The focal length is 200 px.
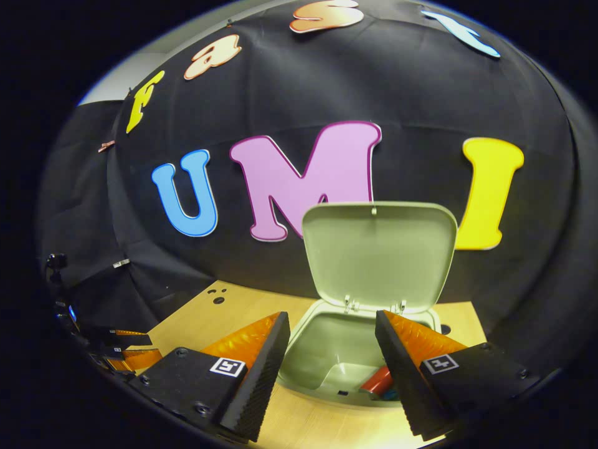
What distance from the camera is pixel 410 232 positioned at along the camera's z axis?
0.622ft

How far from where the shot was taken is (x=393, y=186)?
34.8 centimetres

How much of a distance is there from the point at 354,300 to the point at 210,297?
2.316 feet

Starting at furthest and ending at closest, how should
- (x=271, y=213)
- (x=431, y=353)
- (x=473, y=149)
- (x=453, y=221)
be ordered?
1. (x=271, y=213)
2. (x=473, y=149)
3. (x=453, y=221)
4. (x=431, y=353)

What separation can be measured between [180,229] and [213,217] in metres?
0.207

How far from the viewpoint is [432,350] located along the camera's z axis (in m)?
0.066

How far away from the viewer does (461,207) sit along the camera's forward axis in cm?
30.5

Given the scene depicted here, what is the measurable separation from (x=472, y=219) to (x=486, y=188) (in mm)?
87

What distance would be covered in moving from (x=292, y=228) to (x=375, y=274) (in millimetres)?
281

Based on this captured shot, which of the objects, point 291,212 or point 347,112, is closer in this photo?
point 347,112

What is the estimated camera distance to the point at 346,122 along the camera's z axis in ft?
1.062

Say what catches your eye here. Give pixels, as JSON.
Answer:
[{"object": "can", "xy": [378, 381]}]

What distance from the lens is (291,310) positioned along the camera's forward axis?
2.059 feet

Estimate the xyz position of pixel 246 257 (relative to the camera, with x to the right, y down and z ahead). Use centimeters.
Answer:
(-17.4, 12.1, 62.8)

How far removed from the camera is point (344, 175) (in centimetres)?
37.5

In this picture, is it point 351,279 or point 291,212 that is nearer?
point 351,279

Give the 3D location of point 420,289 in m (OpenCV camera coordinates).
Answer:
(0.155, 0.096, 0.210)

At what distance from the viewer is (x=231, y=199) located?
50.8 cm
